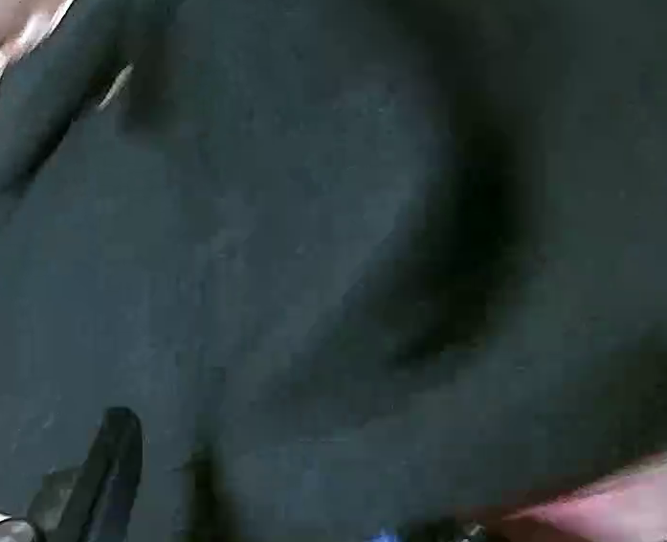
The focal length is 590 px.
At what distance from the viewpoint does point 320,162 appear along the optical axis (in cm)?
14.5

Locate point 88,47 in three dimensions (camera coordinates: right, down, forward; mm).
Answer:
(-119, -112, 259)

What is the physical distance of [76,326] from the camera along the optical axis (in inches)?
8.29

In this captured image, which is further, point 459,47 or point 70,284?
point 70,284

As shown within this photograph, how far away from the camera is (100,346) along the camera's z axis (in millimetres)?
194

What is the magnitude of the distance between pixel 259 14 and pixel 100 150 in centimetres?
10.3

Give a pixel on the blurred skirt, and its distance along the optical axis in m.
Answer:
[640, 79], 0.104 m

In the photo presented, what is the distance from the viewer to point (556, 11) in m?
0.120

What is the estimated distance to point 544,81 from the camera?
118 millimetres

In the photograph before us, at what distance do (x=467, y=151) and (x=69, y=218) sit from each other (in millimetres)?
187

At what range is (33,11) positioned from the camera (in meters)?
0.569

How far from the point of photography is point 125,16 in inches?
9.71

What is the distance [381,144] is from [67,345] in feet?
0.495

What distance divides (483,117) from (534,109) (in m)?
0.012

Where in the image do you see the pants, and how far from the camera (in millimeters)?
(433, 138), 123 millimeters

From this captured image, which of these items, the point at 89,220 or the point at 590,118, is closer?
the point at 590,118

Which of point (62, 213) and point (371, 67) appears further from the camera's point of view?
point (62, 213)

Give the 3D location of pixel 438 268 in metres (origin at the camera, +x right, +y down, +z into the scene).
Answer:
(0.021, 0.000, 0.118)

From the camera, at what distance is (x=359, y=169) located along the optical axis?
13.5cm
